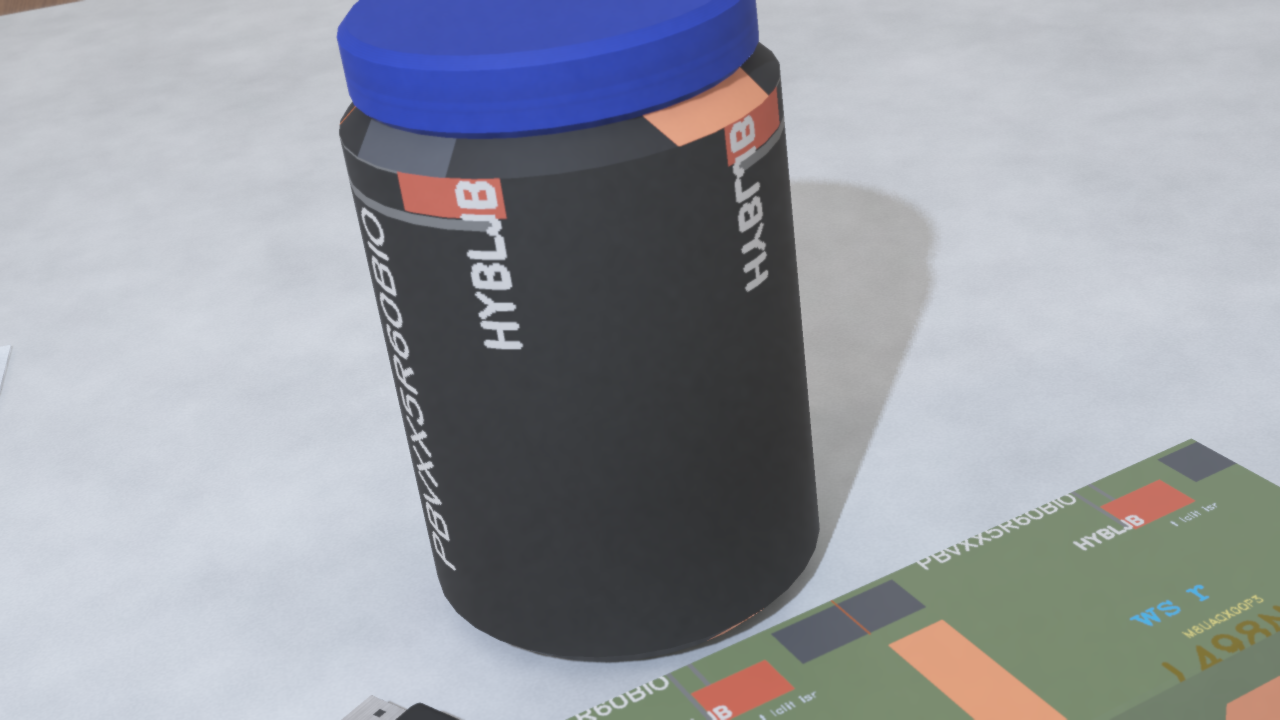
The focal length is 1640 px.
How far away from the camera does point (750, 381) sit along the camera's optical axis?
30.9cm

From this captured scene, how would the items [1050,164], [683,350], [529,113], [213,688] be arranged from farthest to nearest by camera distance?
[1050,164] > [213,688] > [683,350] > [529,113]

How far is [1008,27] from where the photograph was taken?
0.650 meters

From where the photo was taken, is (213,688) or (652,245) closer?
(652,245)

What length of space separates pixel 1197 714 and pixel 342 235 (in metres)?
0.356

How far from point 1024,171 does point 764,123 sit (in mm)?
250

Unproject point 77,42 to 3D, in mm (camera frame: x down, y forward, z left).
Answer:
(-156, 804, 276)

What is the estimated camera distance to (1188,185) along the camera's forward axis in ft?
1.638

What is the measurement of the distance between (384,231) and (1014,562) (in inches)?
4.98

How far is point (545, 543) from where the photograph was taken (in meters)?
0.313

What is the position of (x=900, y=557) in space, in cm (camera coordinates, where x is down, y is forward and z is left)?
(4.2, 35.1, -5.6)

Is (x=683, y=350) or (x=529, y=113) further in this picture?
(x=683, y=350)

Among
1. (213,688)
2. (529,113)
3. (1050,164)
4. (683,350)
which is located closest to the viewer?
(529,113)

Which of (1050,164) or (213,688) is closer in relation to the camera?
(213,688)

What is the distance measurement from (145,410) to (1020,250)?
25.2 cm

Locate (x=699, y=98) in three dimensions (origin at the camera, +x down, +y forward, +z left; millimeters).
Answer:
(-46, 286, -10)

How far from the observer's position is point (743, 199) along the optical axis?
29.4cm

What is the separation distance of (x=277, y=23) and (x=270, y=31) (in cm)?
1.3

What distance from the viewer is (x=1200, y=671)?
25.6cm

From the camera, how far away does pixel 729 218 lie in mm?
293

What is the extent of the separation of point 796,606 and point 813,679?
7.6 centimetres

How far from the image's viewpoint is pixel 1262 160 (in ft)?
1.668

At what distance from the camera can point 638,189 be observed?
280mm
